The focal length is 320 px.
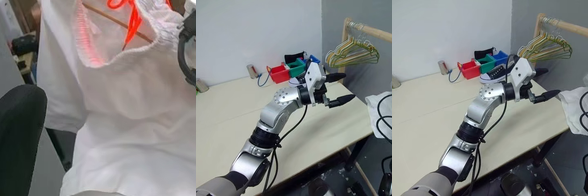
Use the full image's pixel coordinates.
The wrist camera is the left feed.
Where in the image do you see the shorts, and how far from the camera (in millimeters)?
(144, 128), 397 millimeters

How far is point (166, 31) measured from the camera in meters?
0.300

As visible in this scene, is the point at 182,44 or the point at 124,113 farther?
the point at 124,113

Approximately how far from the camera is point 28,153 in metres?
0.086

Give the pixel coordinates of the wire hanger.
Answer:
[111, 17]

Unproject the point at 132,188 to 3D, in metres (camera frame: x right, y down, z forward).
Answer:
(0.043, 0.110, 0.392)

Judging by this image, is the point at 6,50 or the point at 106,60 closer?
the point at 106,60

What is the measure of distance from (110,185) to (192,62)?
0.619 ft

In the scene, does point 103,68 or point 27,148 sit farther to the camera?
point 103,68

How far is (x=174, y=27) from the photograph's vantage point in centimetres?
29.9

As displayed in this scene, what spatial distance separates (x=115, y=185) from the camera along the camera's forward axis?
39.5 centimetres

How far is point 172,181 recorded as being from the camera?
1.245 ft

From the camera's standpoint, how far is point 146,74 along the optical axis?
0.357m

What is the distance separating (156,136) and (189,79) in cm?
12.9

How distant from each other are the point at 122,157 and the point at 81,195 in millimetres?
72

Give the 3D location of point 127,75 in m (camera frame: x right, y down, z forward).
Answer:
(0.034, -0.027, 0.368)

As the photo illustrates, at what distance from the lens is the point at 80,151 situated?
0.432 metres

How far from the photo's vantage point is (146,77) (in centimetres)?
35.9

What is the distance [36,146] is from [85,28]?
0.995 ft
